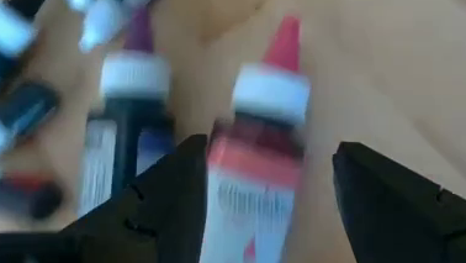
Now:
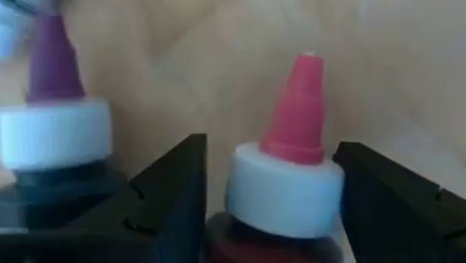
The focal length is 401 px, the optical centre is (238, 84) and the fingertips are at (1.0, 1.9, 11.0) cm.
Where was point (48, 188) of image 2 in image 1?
[125, 111]
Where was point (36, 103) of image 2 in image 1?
[127, 57]
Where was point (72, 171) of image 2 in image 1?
[141, 102]
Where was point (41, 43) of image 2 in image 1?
[135, 25]
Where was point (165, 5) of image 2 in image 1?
[215, 14]
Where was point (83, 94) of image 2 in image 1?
[155, 54]
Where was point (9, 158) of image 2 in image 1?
[105, 88]
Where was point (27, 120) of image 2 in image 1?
[120, 64]
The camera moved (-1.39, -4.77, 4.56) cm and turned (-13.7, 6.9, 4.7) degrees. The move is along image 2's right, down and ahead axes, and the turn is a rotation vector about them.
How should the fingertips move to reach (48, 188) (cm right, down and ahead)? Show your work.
Same point in image 1: (125, 111)
Lens distortion: small
With the camera's turn undone = (125, 111) rotated by (13.7, -6.9, -4.7) degrees = (68, 25)
Shift in y = 25 - 188 = -163 px
Pixels from centre = 25 - 84 = -59 px
Depth = (focal length × move down - pixels from centre × move ahead) / shift = (401 × (-4.77) - (-59) × 4.56) / (-163) = (-1912.77 - (-269.04)) / (-163) = -1643.73 / (-163) = 10.1 cm
Right of the camera = (x - centre x) × depth / focal length = (48 - 238) × 10.1 / 401 = -4.8 cm
Down from the camera = (y - centre y) × depth / focal length = (188 - 84) × 10.1 / 401 = 2.6 cm
Offset = (right, down, depth) - fingertips = (-4.8, 2.6, 10.1) - (1.0, 1.9, 11.0) = (-5.8, 0.7, -0.9) cm
Between the fingers? no
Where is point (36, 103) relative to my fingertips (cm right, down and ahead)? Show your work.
Same point in image 1: (127, 57)
Lens distortion: small
With the camera's turn undone = (127, 57) rotated by (13.7, -6.9, -4.7) degrees = (60, -34)
Shift in y = -34 - 103 = -137 px
Pixels from centre = -34 - 84 = -118 px
Depth = (focal length × move down - pixels from centre × move ahead) / shift = (401 × (-4.77) - (-118) × 4.56) / (-137) = (-1912.77 - (-538.08)) / (-137) = -1374.69 / (-137) = 10.0 cm
Right of the camera = (x - centre x) × depth / focal length = (36 - 238) × 10.0 / 401 = -5.0 cm
Down from the camera = (y - centre y) × depth / focal length = (103 - 84) × 10.0 / 401 = 0.5 cm
Offset = (right, down, depth) - fingertips = (-5.0, 0.5, 10.0) - (1.0, 1.9, 11.0) = (-6.0, -1.4, -1.0) cm
Between the fingers? no
